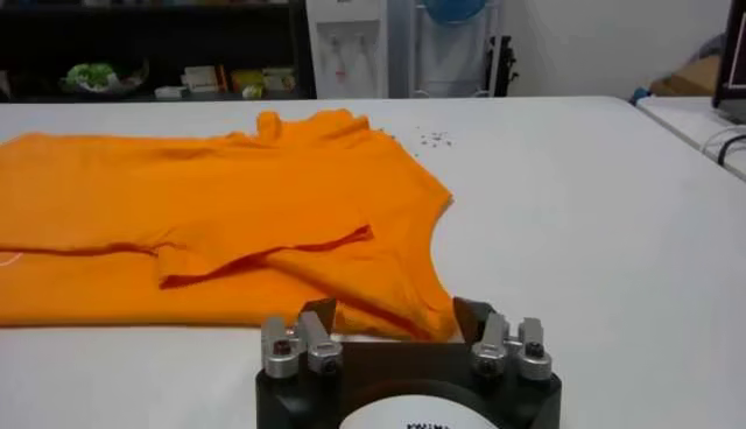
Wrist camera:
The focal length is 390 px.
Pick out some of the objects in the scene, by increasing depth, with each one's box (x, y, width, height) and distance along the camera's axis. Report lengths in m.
orange shirt: [0, 111, 455, 228]; 0.319 m
cardboard box: [650, 56, 70, 41]; 1.595 m
small box: [155, 86, 33, 13]; 1.763 m
small box: [262, 68, 34, 24]; 1.794 m
small box: [183, 66, 36, 27]; 1.810 m
white metal rack: [407, 0, 95, 98]; 1.821 m
black shelf: [0, 0, 316, 103]; 1.874 m

